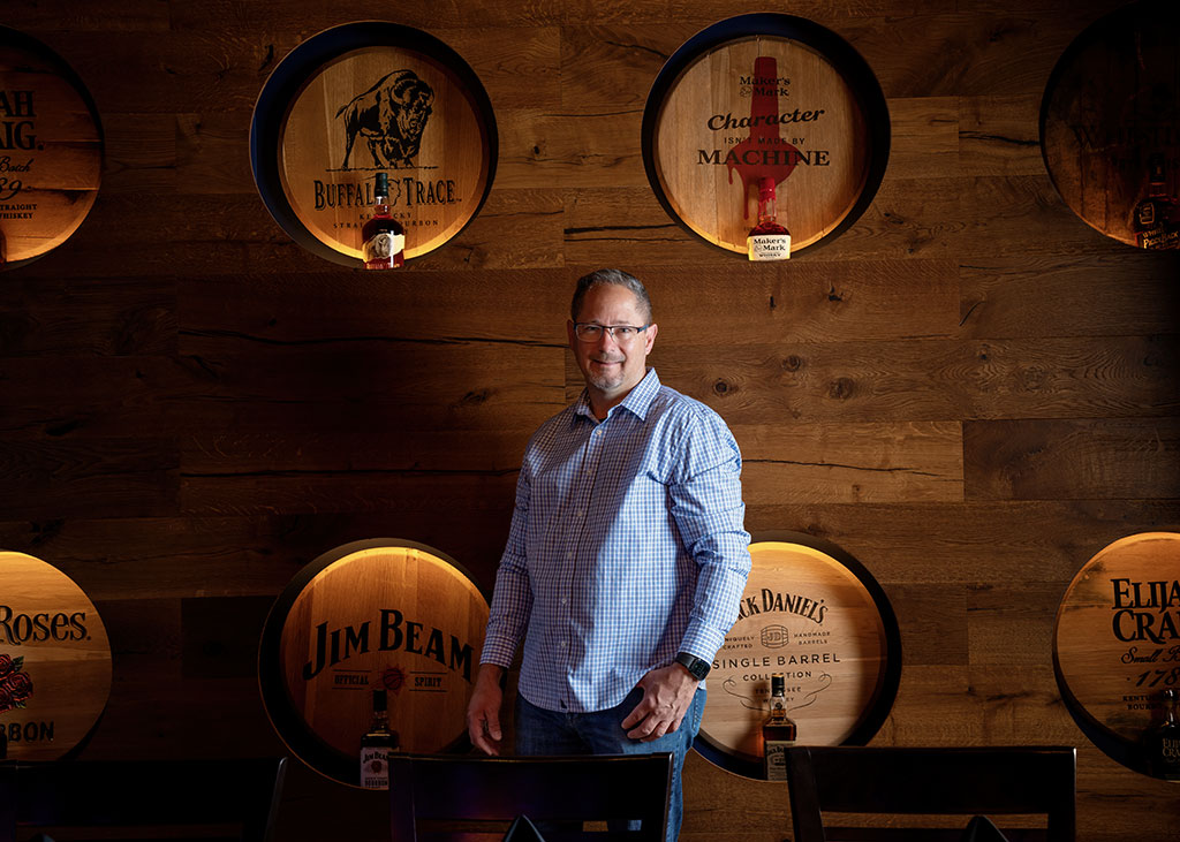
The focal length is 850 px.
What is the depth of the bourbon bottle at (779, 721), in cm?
227.9
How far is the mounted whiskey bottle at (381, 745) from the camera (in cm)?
226.8
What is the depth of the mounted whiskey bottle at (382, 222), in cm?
235.0
